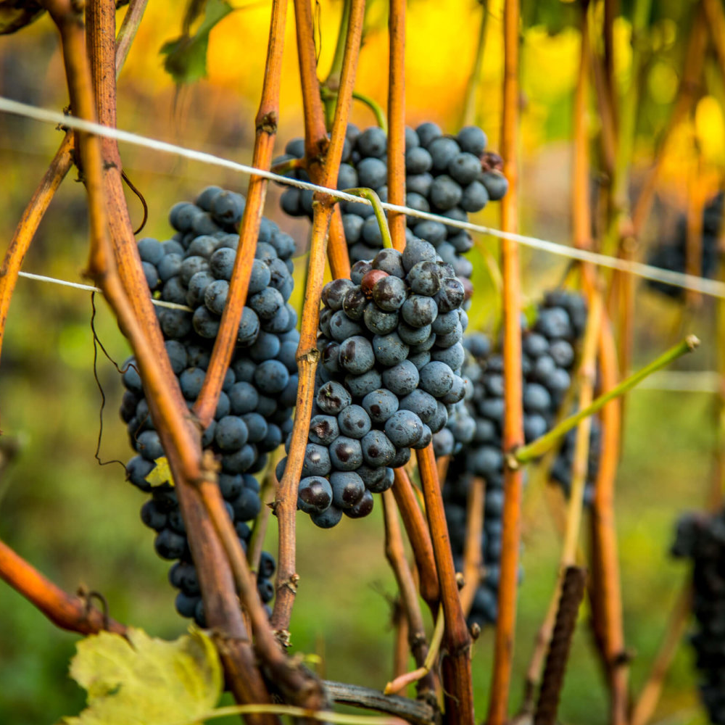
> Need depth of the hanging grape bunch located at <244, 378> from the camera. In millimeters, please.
371mm
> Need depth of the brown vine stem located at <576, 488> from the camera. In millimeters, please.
509mm
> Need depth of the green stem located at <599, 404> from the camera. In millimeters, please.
413mm
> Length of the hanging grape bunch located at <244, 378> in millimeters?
175mm
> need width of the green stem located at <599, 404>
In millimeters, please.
4mm
